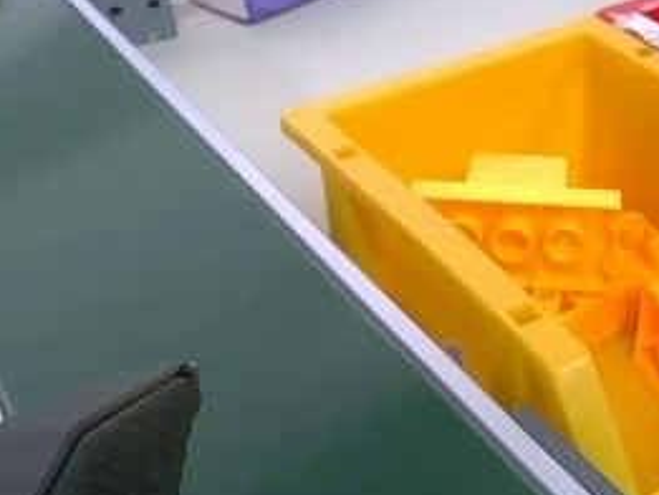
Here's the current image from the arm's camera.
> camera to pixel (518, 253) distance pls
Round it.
Maybe 30 centimeters.
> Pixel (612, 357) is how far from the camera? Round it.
30 centimeters, roughly.
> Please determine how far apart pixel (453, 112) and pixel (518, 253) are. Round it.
That's roughly 6 centimeters.
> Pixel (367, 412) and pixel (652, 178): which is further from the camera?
Pixel (652, 178) lies farther out.
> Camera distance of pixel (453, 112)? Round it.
Roughly 33 centimeters.
